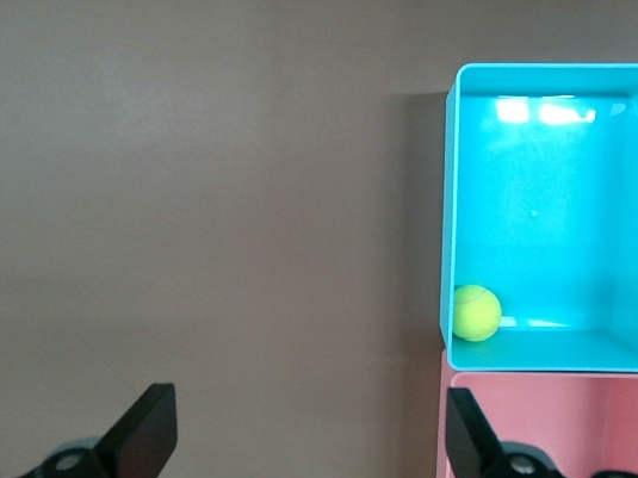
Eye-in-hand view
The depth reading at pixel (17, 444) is 65.9cm.
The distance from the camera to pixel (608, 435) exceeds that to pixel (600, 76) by 12.3cm.
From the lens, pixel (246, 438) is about 63.3cm away.
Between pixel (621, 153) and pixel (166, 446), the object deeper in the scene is pixel (621, 153).
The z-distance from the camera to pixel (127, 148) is 59.1cm.
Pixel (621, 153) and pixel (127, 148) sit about 61.7cm from each other.
